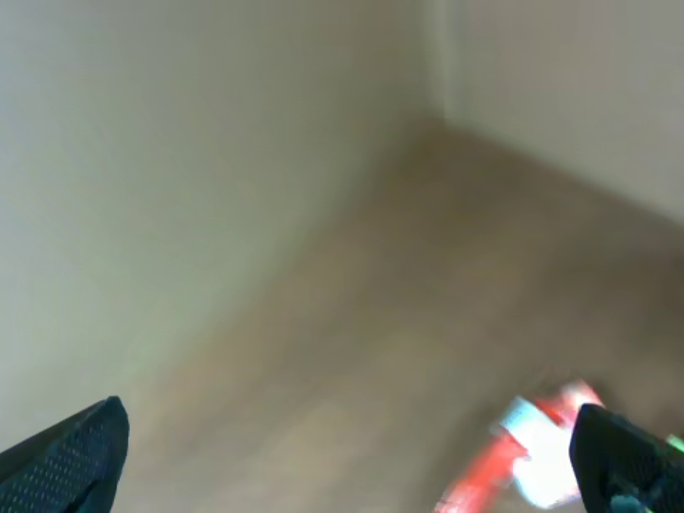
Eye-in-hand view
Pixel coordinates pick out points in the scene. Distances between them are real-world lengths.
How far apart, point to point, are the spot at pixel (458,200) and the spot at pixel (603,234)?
About 5.5 inches.

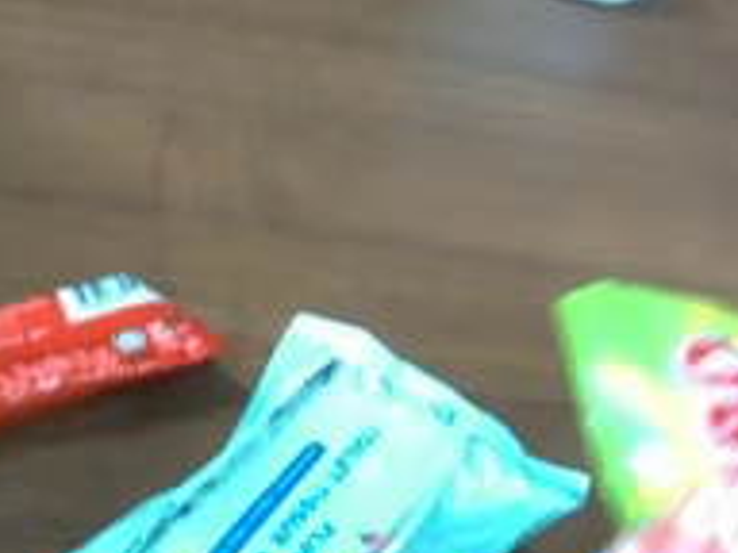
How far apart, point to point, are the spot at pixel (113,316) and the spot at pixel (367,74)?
About 7.1 inches.

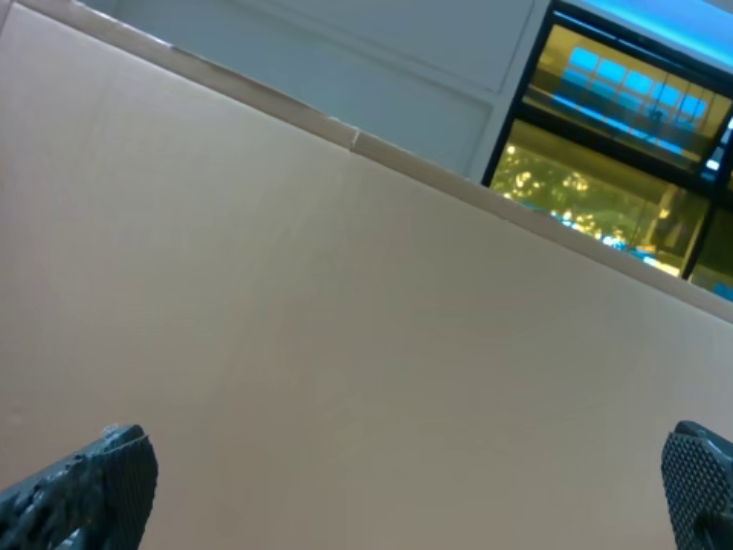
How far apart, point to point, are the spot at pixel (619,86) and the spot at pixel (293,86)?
About 54.3 inches.

